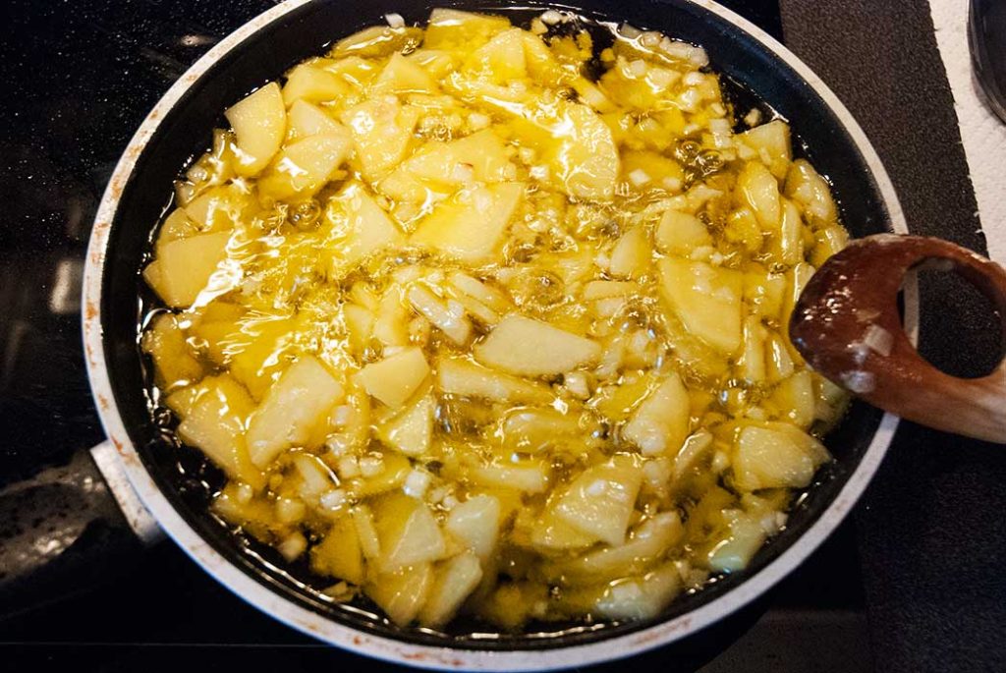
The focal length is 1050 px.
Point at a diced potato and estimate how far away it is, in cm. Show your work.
Position in the image: (450, 167)
Endpoints: (380, 186), (506, 152)
Size in pixels = √((506 - 380)² + (186 - 152)²) = 131 px
True size ≈ 4.5 cm
Depth = focal length × true size / size in pixels = 1050 × 4.5 / 131 = 36.1 cm
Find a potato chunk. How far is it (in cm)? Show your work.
Position in the image: (534, 348)
Endpoints: (475, 345), (599, 352)
Size in pixels = √((599 - 475)² + (352 - 345)²) = 124 px
True size ≈ 3.9 cm
Depth = focal length × true size / size in pixels = 1050 × 3.9 / 124 = 33.0 cm
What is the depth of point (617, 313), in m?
0.344
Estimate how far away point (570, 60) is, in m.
0.399
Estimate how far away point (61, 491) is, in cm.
32.1
